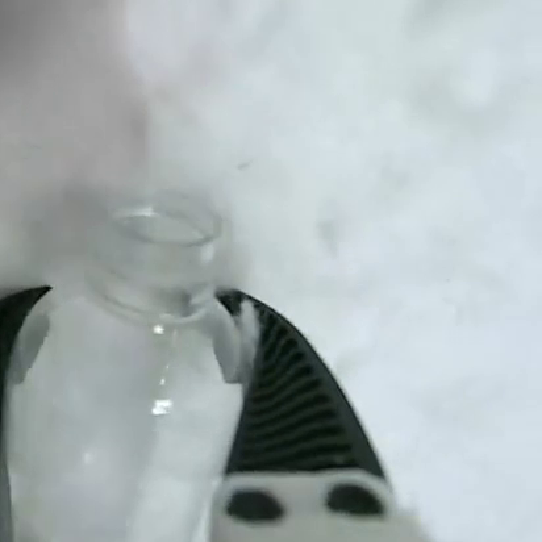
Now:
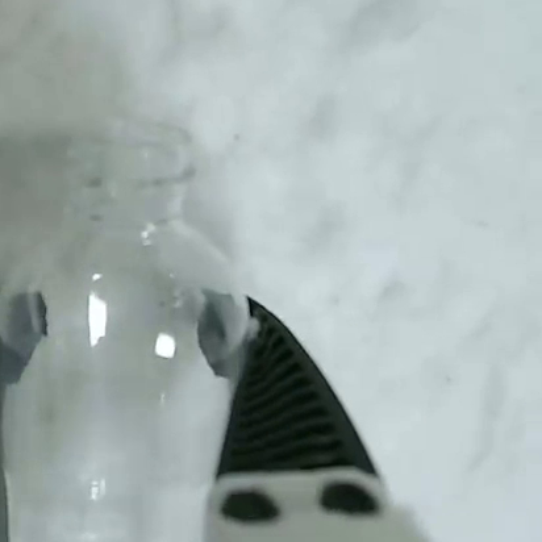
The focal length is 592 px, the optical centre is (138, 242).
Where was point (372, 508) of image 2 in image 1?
on the gripper
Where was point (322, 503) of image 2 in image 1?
on the gripper
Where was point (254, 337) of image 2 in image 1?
on the gripper
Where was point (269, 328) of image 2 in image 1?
on the gripper
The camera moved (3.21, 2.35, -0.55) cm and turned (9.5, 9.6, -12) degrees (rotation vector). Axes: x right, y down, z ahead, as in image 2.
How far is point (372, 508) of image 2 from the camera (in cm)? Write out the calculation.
Match in image 1: it moves with the camera, so can't triangulate
Estimated depth ≈ 7.6 cm
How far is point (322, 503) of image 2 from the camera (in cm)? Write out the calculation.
Match in image 1: it moves with the camera, so can't triangulate
Estimated depth ≈ 7.6 cm
